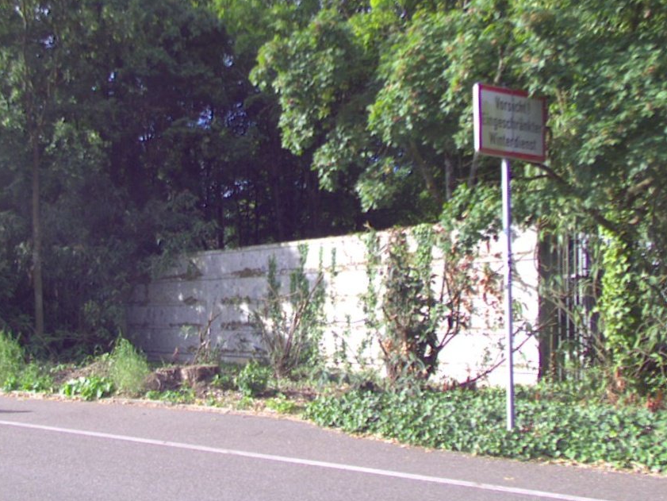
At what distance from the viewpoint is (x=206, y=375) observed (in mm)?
9947

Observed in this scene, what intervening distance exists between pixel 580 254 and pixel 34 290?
13.9m

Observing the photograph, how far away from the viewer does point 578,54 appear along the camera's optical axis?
7.45 meters

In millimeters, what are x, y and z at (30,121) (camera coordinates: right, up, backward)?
(-8129, 3419, -20451)

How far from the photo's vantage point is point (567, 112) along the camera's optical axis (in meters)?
7.97

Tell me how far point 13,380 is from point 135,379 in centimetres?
166

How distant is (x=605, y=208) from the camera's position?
11406mm

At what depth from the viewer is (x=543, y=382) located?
7579 millimetres

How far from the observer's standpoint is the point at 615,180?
403 inches

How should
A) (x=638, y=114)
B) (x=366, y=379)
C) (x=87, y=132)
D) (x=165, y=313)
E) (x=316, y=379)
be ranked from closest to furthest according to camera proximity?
(x=638, y=114), (x=366, y=379), (x=316, y=379), (x=87, y=132), (x=165, y=313)

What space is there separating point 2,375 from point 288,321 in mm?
5407

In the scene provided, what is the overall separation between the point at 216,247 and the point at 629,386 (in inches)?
468

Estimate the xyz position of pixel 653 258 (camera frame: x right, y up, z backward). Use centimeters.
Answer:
(362, -11, -1000)

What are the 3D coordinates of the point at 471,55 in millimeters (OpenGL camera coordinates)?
(1171, 1660, -7423)

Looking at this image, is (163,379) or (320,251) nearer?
(163,379)

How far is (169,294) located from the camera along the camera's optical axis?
19084 mm

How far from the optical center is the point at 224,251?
1775 cm

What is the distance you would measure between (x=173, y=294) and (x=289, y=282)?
156 inches

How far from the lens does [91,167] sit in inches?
864

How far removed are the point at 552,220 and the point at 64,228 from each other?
36.0ft

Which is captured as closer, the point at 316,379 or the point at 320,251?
the point at 316,379

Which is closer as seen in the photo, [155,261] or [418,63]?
[418,63]

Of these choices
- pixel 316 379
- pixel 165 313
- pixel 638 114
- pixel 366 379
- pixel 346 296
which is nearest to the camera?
pixel 638 114
